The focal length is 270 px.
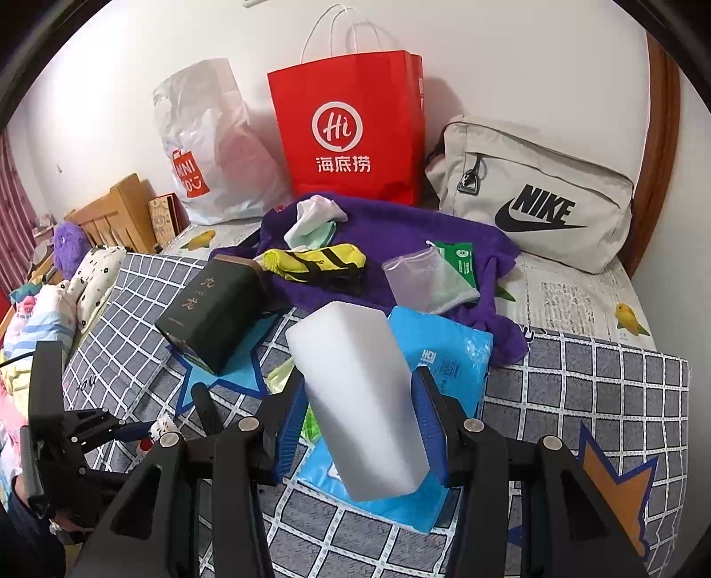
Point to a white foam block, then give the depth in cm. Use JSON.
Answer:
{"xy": [360, 391], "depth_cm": 10.0}

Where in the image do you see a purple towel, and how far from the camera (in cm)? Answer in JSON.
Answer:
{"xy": [400, 231], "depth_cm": 39.7}

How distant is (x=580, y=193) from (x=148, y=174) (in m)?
1.179

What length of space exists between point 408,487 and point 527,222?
36.3 centimetres

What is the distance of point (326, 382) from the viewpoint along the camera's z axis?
0.348ft

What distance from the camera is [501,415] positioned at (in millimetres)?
199

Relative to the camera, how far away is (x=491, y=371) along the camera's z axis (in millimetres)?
229

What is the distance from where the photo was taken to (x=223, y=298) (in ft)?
0.821

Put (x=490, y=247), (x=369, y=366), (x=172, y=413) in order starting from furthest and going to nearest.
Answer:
1. (x=490, y=247)
2. (x=172, y=413)
3. (x=369, y=366)

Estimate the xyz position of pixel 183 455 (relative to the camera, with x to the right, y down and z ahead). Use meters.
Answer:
(-0.051, 0.044, 0.057)

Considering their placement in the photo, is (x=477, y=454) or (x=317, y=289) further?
(x=317, y=289)

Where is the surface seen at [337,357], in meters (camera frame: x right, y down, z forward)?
(-0.009, 0.022, 0.106)

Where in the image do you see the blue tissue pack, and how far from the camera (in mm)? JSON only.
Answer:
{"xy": [449, 351], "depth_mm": 186}

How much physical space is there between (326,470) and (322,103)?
0.447 meters

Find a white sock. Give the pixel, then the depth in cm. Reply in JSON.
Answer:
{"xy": [311, 218], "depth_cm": 37.6}

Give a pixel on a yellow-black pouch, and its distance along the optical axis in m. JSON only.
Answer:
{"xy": [316, 262], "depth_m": 0.281}

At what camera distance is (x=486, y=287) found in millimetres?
270

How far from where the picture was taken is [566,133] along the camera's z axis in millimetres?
324

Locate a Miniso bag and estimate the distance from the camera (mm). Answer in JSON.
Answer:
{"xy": [200, 146], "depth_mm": 345}

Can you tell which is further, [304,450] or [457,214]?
[457,214]

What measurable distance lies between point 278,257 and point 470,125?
325mm

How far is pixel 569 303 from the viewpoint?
0.911 feet

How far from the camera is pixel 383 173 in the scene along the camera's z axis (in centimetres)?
39.2
